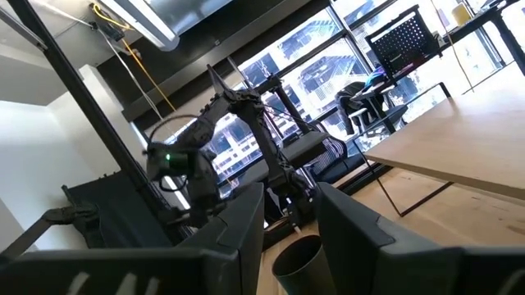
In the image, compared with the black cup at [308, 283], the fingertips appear higher.
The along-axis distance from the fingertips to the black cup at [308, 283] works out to 5 inches.
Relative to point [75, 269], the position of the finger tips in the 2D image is higher.
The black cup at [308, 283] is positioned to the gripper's right.
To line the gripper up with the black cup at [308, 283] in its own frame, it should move 1 inch right and 8 inches down.
